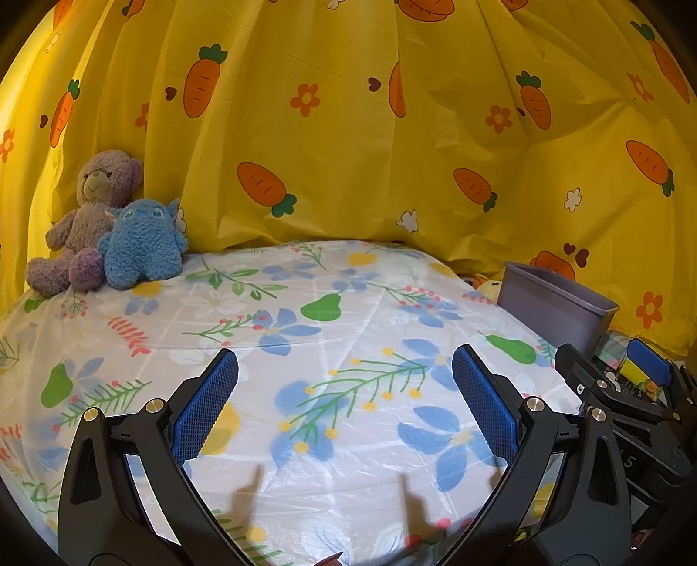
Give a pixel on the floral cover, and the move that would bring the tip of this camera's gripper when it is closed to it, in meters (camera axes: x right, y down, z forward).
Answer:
(331, 305), offset (-0.020, 0.007, 0.274)

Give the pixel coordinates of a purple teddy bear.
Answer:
[89,218]

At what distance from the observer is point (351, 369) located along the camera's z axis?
10.81 inches

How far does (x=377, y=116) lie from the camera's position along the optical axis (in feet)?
1.515

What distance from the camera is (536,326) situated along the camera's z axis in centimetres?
35.5

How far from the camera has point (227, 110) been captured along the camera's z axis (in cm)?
38.7

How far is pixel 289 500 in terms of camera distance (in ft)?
0.442

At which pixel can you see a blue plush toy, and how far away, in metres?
(142, 244), 0.383 metres

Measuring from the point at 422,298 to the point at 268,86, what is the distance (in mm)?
556

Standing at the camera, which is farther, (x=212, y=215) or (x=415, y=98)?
(x=415, y=98)

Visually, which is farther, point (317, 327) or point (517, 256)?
point (517, 256)

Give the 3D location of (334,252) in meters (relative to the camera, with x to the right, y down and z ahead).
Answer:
(-0.023, -0.055, 0.584)

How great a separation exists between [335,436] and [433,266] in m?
0.442

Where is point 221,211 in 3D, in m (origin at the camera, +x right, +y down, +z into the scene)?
(-0.258, -0.139, 0.502)

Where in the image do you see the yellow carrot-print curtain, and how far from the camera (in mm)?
(349,131), 490 mm

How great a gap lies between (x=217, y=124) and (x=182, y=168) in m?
0.152

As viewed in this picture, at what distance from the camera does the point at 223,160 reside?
0.434 metres

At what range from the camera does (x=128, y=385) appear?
193mm

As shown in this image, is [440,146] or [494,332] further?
[440,146]

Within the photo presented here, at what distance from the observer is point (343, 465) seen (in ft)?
0.554

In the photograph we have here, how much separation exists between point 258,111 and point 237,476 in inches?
24.87
